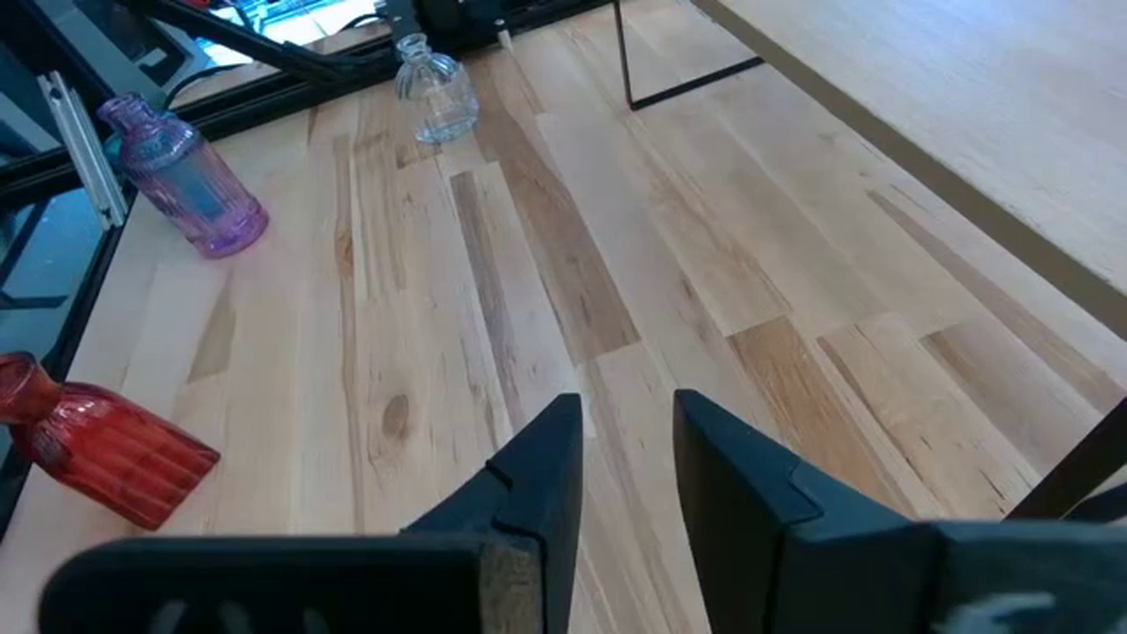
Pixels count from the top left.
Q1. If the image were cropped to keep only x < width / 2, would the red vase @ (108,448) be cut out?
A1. No.

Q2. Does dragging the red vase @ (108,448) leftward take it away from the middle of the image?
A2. Yes.

